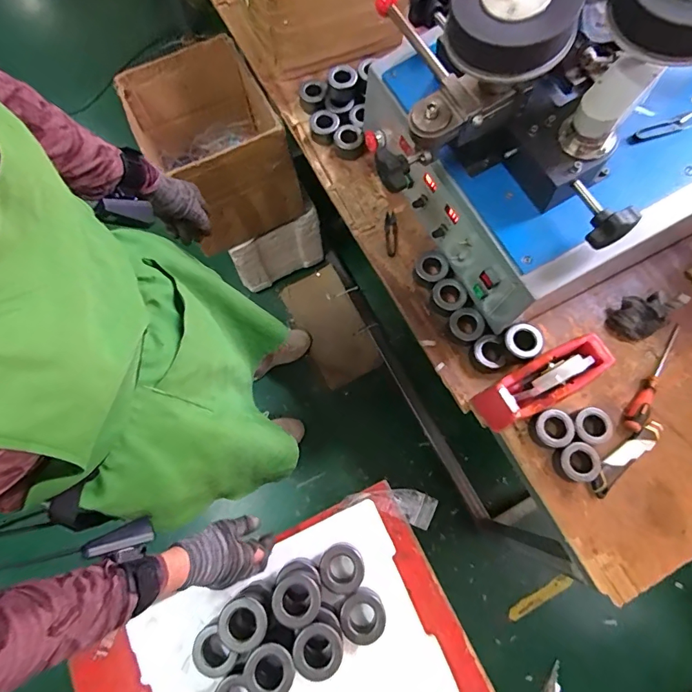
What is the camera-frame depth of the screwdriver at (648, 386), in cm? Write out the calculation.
Edge pixels: (680, 327), (622, 424)
Real size across the line of sight: about 19.4 cm
Size in the image = sqrt((680 - 622)^2 + (424 - 327)^2) = 113 px
Focal length: about 430 px
Distance = focal length * real size / size in the image = 430 * 19.4 / 113 = 73.8 cm
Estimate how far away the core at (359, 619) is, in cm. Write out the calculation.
Edge pixels: (362, 587), (362, 645)
Real size across the line of sight: about 8.0 cm
Size in the image = 645 - 587 = 58 px
Distance = focal length * real size / size in the image = 430 * 8.0 / 58 = 59.3 cm
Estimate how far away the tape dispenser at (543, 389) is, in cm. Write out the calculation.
Edge pixels: (479, 419), (607, 347)
Real size across the line of sight: about 24.2 cm
Size in the image = sqrt((607 - 479)^2 + (419 - 347)^2) = 147 px
Distance = focal length * real size / size in the image = 430 * 24.2 / 147 = 70.8 cm
